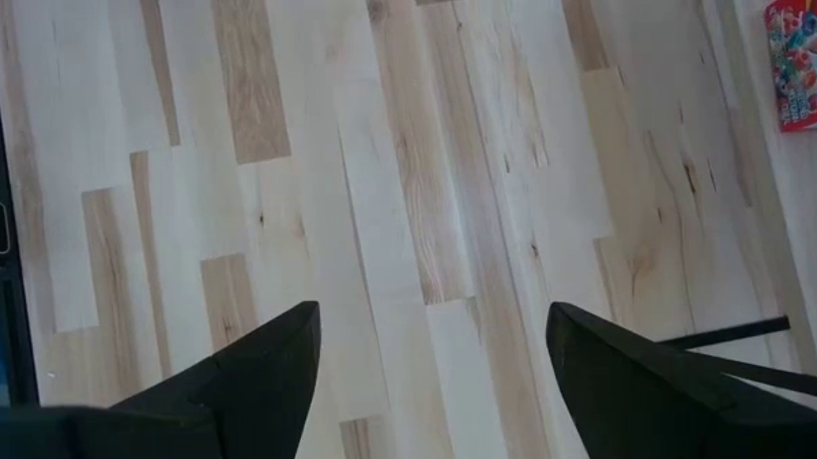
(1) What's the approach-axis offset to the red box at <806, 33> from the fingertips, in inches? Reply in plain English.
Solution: 6.0 inches forward.
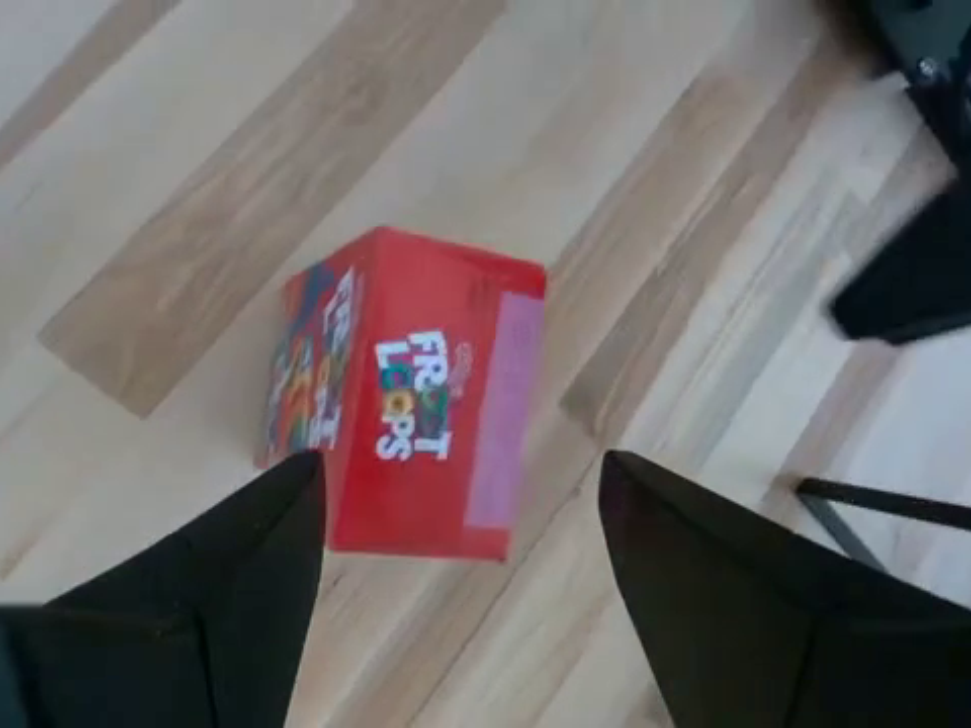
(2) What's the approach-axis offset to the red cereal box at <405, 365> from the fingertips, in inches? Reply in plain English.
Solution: 1.8 inches forward.
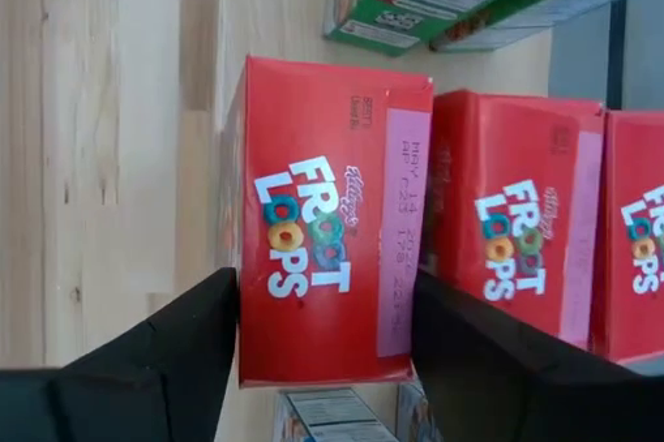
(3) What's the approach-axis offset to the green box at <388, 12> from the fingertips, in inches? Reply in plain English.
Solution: 3.9 inches forward.
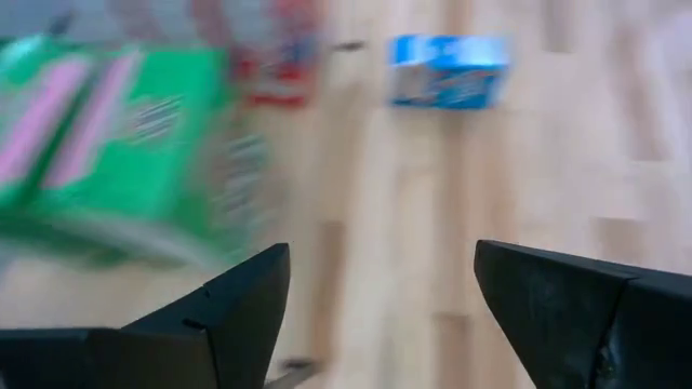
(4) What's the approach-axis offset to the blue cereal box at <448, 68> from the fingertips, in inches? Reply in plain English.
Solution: 12.0 inches forward.
